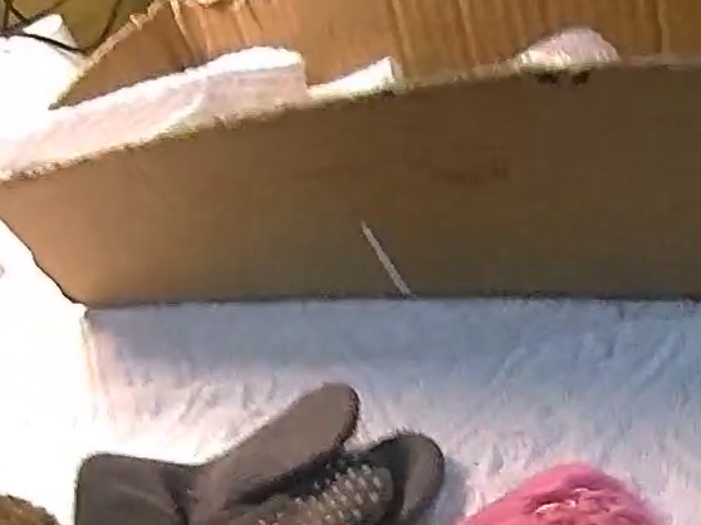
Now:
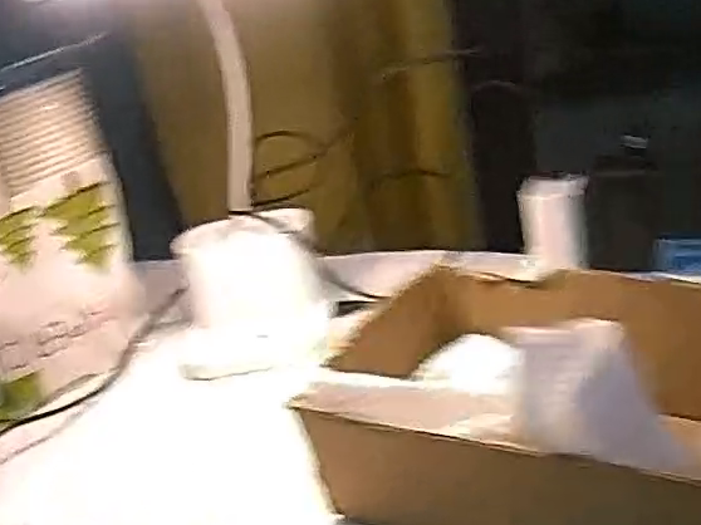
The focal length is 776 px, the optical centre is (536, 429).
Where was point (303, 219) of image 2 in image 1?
[54, 23]
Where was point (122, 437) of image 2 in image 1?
out of view
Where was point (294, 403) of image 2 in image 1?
out of view
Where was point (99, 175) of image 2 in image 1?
out of view
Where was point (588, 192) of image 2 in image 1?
out of view
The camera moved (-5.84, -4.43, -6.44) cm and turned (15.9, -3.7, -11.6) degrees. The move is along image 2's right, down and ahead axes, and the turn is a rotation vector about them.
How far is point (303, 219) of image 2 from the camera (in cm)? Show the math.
Match in image 1: (54, 23)
Lens distortion: too large to triangulate
Depth by eye ≈ 47.6 cm
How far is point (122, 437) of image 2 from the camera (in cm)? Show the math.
Match in image 1: out of view, so can't triangulate
Depth by eye ≈ 40.6 cm
